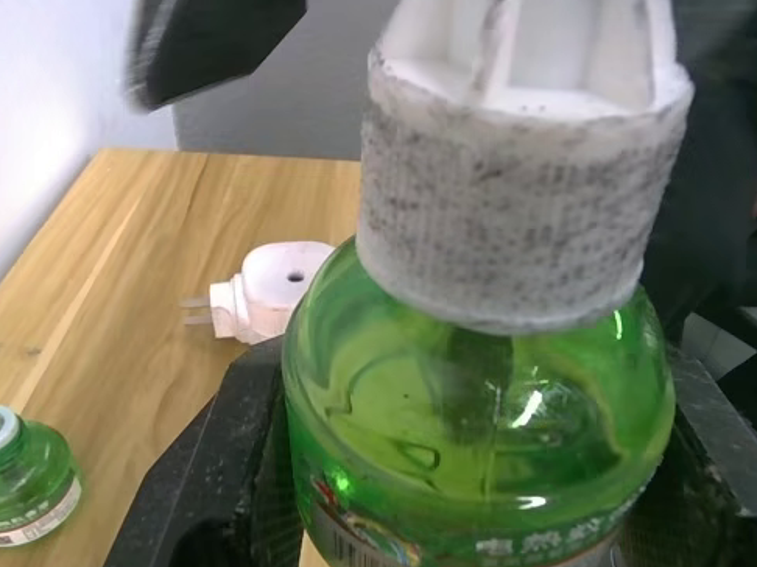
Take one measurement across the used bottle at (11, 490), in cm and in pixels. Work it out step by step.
Real size ≈ 5.5 cm
Edges: (9, 546), (16, 413)
Apparent size = √((16 − 9)² + (546 − 413)²) = 133 px
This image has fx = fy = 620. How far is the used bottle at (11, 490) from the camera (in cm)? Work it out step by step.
Depth = focal length × real size ÷ apparent size = 620 × 5.5 ÷ 133 = 25.6 cm
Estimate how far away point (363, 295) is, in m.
0.061
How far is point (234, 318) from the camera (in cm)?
32.6
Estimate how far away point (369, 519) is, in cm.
6.0
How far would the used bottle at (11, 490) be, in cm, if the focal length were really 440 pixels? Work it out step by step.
Depth = focal length × real size ÷ apparent size = 440 × 5.5 ÷ 133 = 18.2 cm
